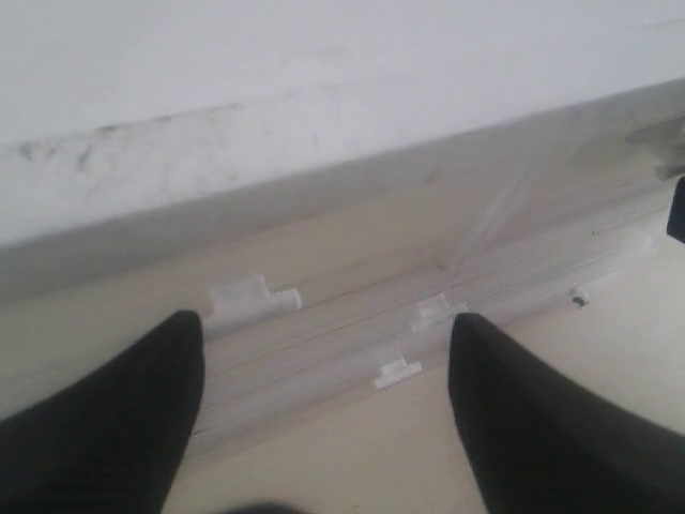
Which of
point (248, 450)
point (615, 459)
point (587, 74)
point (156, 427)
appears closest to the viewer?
point (615, 459)

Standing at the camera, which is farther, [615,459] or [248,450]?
[248,450]

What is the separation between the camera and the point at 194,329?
110mm

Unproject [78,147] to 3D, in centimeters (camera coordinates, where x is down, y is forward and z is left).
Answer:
(-1.4, 8.6, 4.3)

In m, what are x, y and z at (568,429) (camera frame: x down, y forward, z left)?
(0.026, 0.071, -0.030)

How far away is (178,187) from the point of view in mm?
88

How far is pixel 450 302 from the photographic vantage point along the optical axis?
0.226m

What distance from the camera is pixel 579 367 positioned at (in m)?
0.355

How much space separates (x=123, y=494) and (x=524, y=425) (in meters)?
0.061

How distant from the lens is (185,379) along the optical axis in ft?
0.345

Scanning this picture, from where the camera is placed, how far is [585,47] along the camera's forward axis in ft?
0.450

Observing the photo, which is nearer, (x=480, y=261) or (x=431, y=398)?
(x=480, y=261)

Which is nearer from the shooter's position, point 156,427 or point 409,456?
point 156,427

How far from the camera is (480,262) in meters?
0.202

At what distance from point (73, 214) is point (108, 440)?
0.034 meters

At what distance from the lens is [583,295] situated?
38.1 cm

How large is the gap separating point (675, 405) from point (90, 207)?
392 mm

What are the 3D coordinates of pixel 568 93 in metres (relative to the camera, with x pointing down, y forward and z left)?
(-0.033, 0.124, -0.053)

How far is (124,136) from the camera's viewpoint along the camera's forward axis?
0.090 m

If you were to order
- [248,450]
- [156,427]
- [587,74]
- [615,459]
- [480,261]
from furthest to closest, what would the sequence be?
[248,450]
[480,261]
[587,74]
[156,427]
[615,459]

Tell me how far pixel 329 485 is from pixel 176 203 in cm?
25.1

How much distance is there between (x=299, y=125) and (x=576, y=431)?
0.068m
